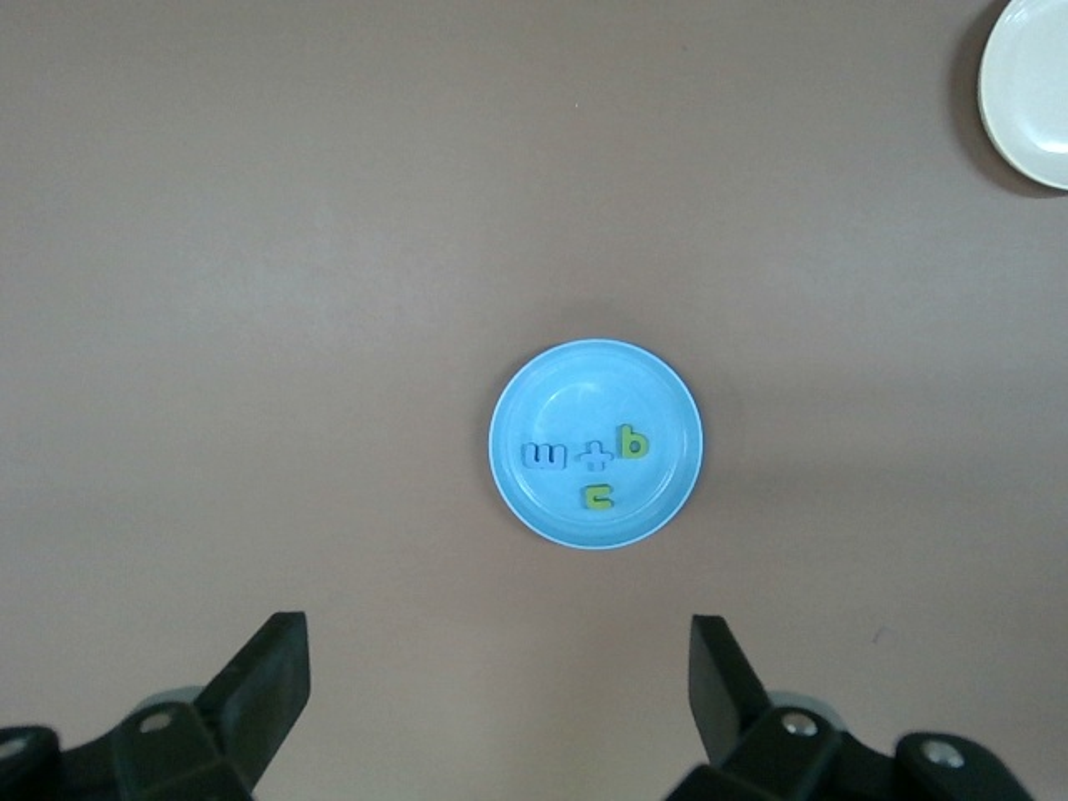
Prompt: Do you know how wide the blue plate at (594,429) is?
Response: about 19.8 cm

Prompt: I want to know how far the blue plate at (594,429) is from the camera.
Response: about 62.3 cm

